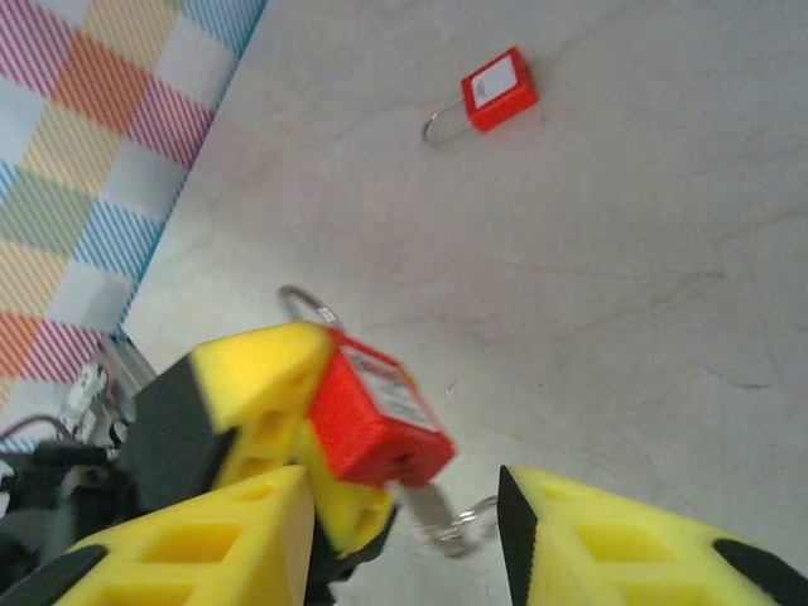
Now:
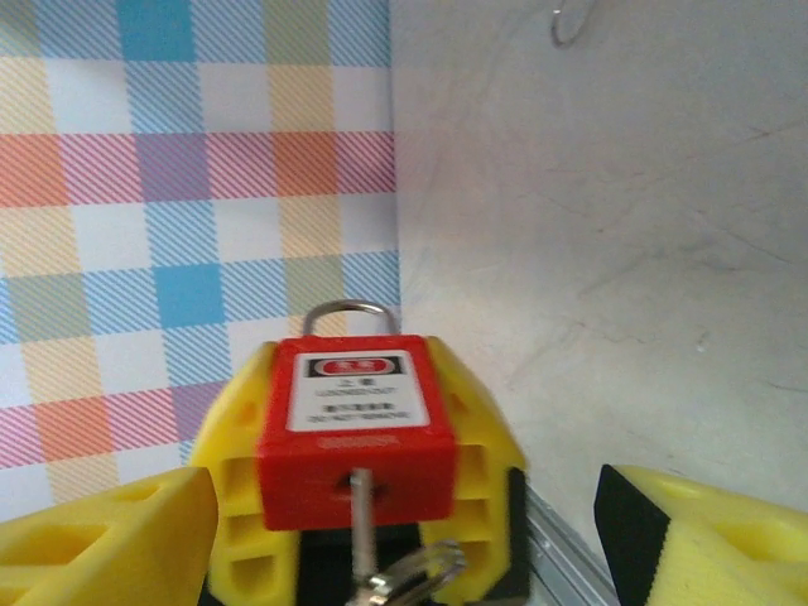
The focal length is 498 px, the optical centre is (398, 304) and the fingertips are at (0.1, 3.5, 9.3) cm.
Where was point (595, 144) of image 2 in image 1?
[422, 222]
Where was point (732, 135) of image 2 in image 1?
[518, 261]
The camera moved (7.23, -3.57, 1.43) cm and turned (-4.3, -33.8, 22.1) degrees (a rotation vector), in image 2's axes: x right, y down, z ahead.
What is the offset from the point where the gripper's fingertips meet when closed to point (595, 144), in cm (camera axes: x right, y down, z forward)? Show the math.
In image 1: (422, 222)
Lens distortion: small
Corrected for the turn = (422, 222) rotated by (4.3, 33.8, -22.1) degrees = (707, 91)
Parallax in x = 707 - 595 = 112 px
Pixels from centre = 707 - 398 = 309 px
Depth = (focal length * move right - pixels from centre * move ahead) / parallax = (498 * 7.23 - 309 * 1.43) / 112 = (3600.54 - 441.87) / 112 = 3158.67 / 112 = 28.2 cm
Right of the camera: about 11.3 cm
Down from the camera: about -9.2 cm
Offset = (right, down, depth) - fingertips = (11.3, -9.2, 28.2) - (0.1, 3.5, 9.3) = (11.2, -12.7, 18.9) cm
Between the fingers? no
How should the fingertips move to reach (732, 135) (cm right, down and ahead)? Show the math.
In image 1: (518, 261)
Lens distortion: small
Corrected for the turn = (518, 261) rotated by (4.3, 33.8, -22.1) degrees = (881, 63)
Parallax in x = 881 - 732 = 149 px
Pixels from centre = 881 - 398 = 483 px
Depth = (focal length * move right - pixels from centre * move ahead) / parallax = (498 * 7.23 - 483 * 1.43) / 149 = (3600.54 - 690.69) / 149 = 2909.85 / 149 = 19.5 cm
Right of the camera: about 13.3 cm
Down from the camera: about -6.7 cm
Offset = (right, down, depth) - fingertips = (13.3, -6.7, 19.5) - (0.1, 3.5, 9.3) = (13.2, -10.2, 10.2) cm
Between the fingers? no
